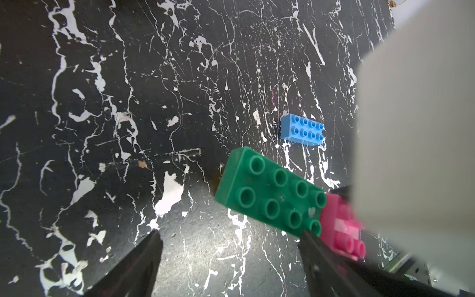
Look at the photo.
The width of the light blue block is 1.4 inches.
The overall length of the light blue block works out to 2.6 inches.
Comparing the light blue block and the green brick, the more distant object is the light blue block.
